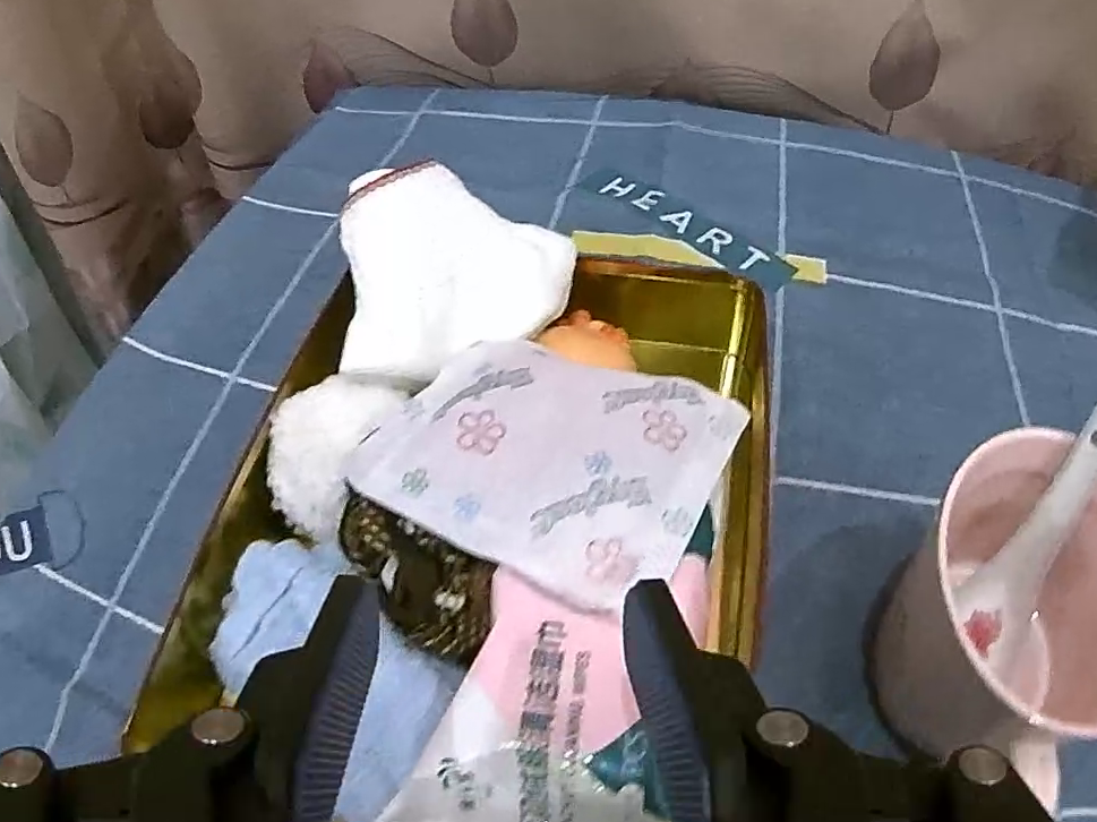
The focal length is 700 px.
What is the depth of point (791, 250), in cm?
33.8
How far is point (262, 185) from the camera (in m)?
0.418
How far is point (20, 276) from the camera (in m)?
0.576
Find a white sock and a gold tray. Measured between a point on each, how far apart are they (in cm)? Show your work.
White sock: at (451, 276), depth ≈ 25.5 cm
Gold tray: at (695, 323), depth ≈ 28.4 cm
Difference in the image plane ≈ 10.2 cm
Depth difference = 28.4 - 25.5 = 2.9 cm
Total distance = √(difference in the image plane² + depth difference²) = √(10.2² + 2.9²) = 10.6 cm
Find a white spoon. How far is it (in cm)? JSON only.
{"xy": [1004, 588], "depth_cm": 18.0}
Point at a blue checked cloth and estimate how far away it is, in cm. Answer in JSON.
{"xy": [973, 307], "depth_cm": 29.9}
